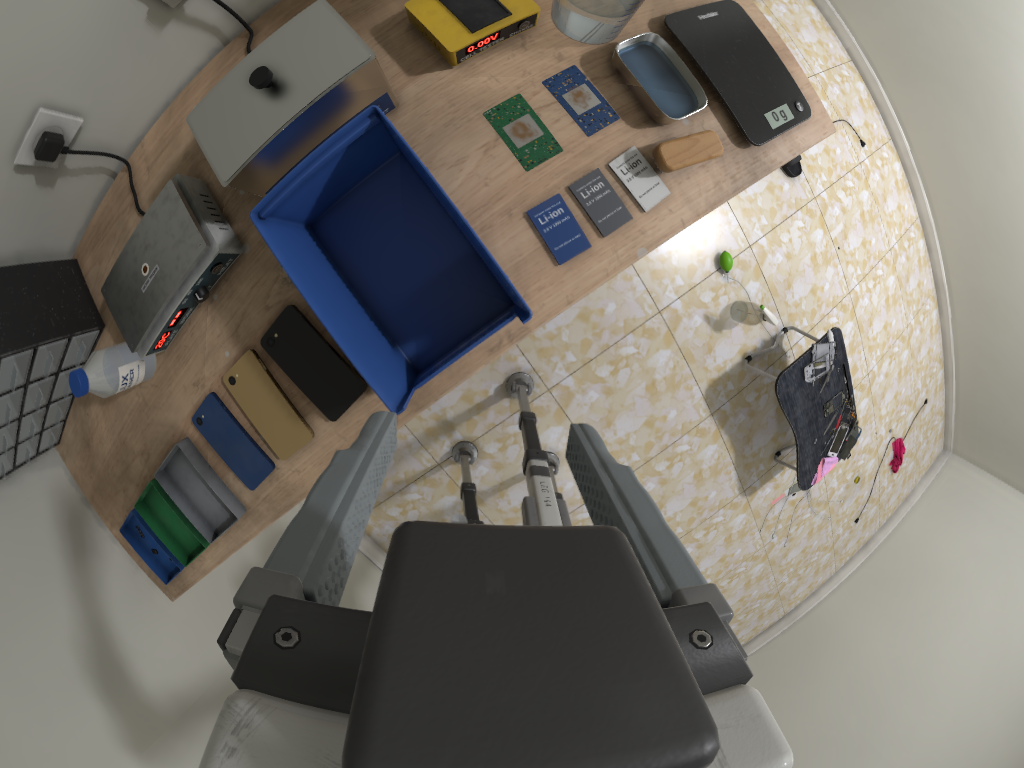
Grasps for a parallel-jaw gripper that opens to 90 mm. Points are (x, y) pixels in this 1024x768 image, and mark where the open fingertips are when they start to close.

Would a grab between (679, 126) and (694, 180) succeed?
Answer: Yes

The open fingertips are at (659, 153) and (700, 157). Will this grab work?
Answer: No

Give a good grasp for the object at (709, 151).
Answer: [[672, 134], [691, 175]]

